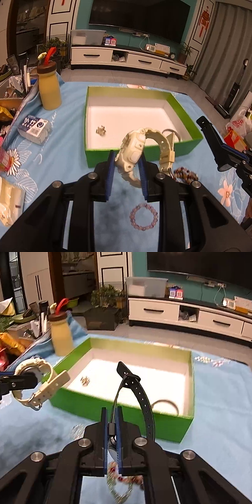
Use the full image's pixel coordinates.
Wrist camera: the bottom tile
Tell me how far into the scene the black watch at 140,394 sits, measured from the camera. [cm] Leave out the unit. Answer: 14.2
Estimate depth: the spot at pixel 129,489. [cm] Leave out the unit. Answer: 18.4
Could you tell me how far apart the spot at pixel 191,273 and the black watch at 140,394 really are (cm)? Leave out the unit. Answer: 199.6
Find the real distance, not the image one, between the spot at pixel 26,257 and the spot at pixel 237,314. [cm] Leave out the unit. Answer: 351.8
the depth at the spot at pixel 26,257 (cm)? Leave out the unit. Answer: 179.5
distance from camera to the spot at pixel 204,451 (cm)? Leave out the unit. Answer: 22.6
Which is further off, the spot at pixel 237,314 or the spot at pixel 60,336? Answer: spot at pixel 237,314
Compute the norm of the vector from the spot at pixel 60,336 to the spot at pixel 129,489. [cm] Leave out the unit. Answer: 44.6
